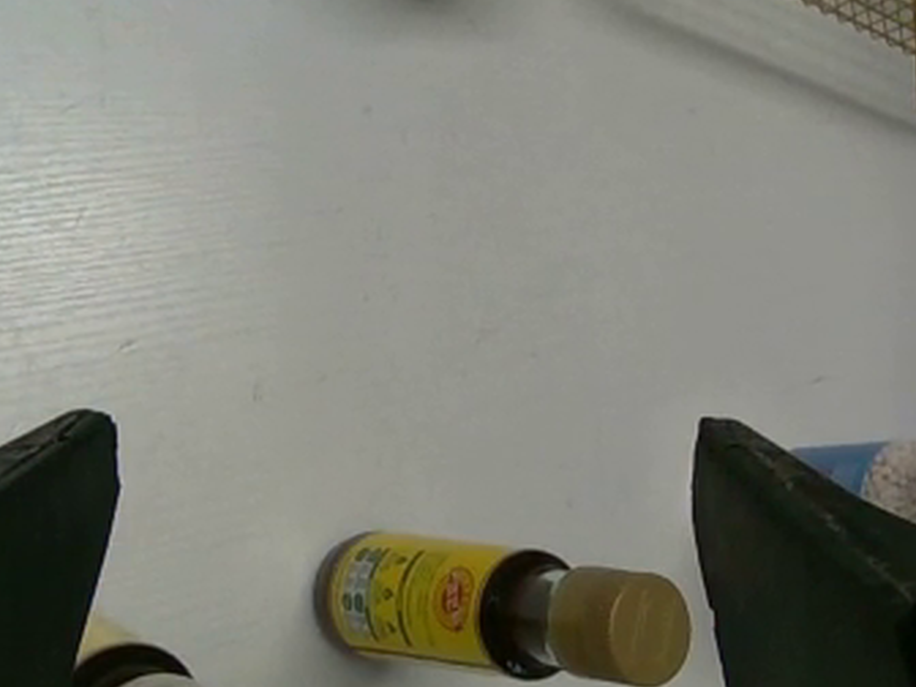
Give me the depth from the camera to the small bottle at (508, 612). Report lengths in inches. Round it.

12 inches

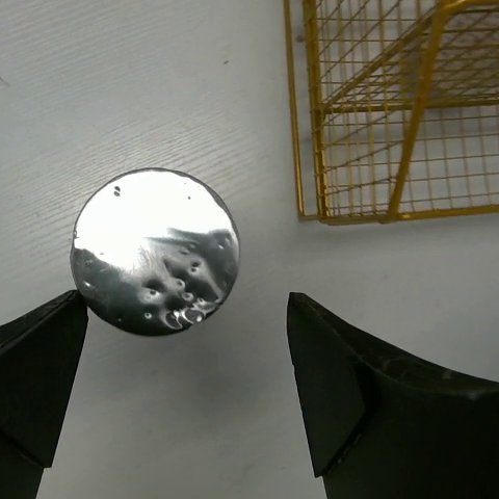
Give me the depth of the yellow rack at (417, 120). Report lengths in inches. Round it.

6 inches

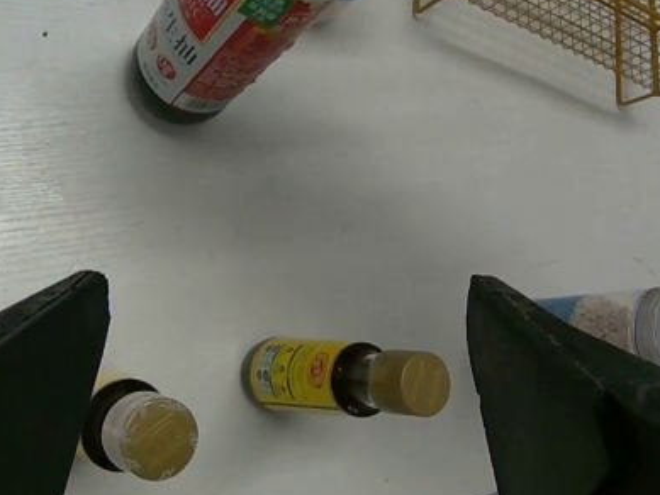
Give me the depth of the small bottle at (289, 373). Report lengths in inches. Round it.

14 inches

